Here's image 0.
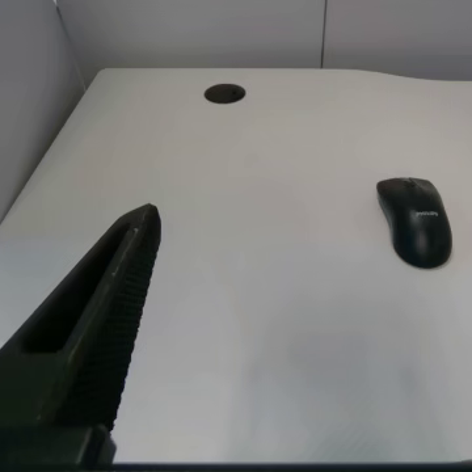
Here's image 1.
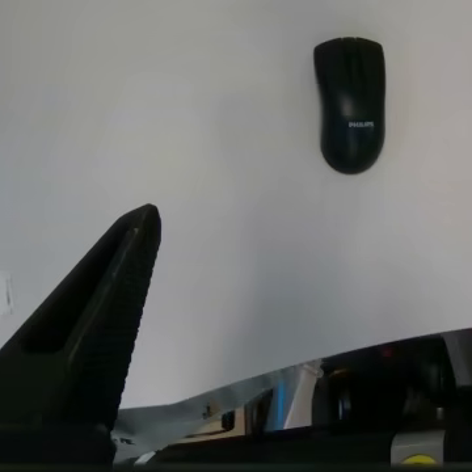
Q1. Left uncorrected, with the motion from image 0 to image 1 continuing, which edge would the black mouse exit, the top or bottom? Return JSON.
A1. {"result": "top"}

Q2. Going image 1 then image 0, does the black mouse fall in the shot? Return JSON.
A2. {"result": "yes"}

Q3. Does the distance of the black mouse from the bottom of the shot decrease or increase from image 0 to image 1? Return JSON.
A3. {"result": "increase"}

